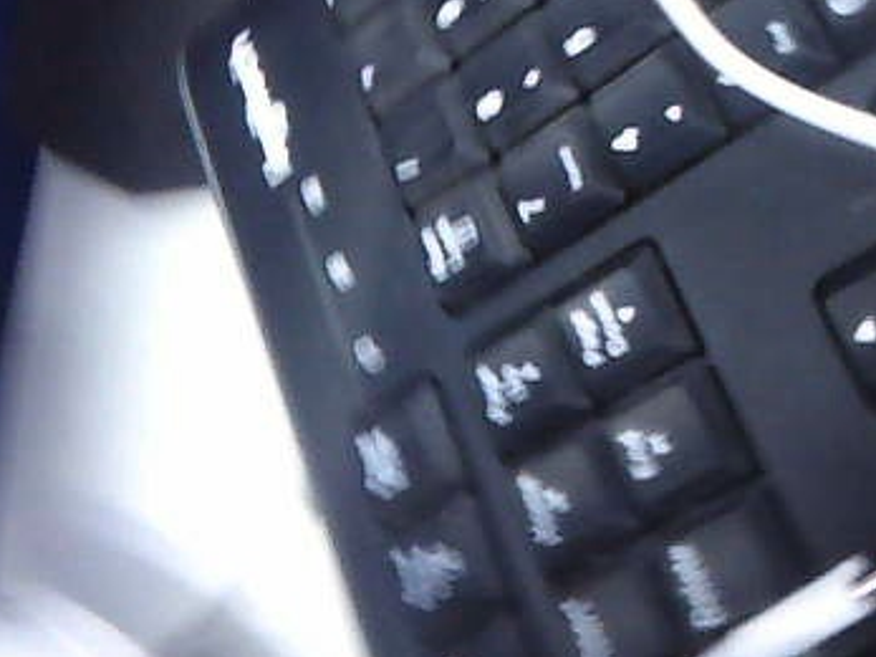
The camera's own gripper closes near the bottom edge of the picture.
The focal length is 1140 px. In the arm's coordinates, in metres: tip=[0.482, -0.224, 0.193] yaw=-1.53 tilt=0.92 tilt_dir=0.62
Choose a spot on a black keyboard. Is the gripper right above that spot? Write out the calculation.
Black keyboard: at (637, 352)
Spot straight below the gripper: (832, 584)
Error right in the image ≈ -0.029 m
Error up in the image ≈ 0.030 m
Image right, in the arm's axes = (cos(yaw), sin(yaw)) = (cos(-1.53), sin(-1.53)) = (0.041, -0.999)
Image up, in the arm's axes = (-sin(yaw), cos(yaw)) = (0.999, 0.041)
Move = error right · image right + error up · image up = -0.029 · (0.041, -0.999) + 0.030 · (0.999, 0.041) = (0.029, 0.030) m
New position = tip + move = (0.482, -0.224) + (0.029, 0.030) = (0.511, -0.194) m
Distance to move = √(0.029² + 0.030²) = 0.042 m
Lined up (within 0.02 m)? 0.042 ≥ 0.02, so no
